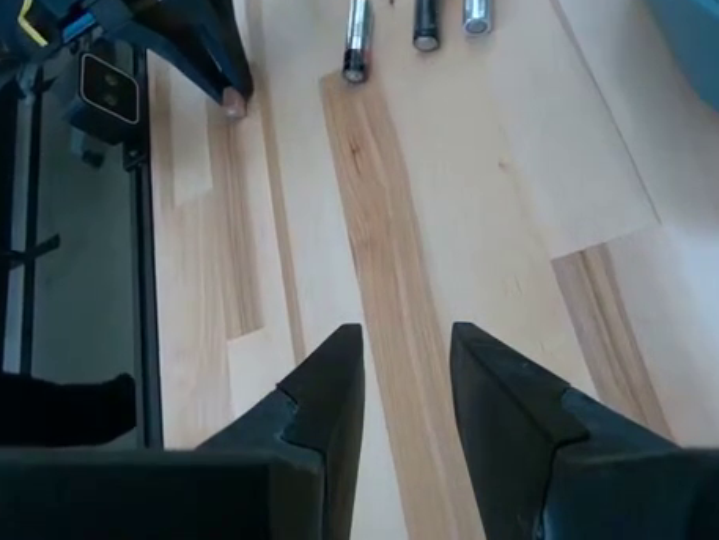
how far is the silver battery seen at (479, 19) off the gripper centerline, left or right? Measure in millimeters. right by 52mm
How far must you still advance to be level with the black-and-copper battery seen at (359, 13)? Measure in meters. 0.234m
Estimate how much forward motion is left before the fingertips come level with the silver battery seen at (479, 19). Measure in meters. 0.186m
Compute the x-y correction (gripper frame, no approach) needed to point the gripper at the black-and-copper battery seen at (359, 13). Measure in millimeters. left by 7mm, up by 86mm
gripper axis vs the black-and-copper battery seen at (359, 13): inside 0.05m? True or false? false
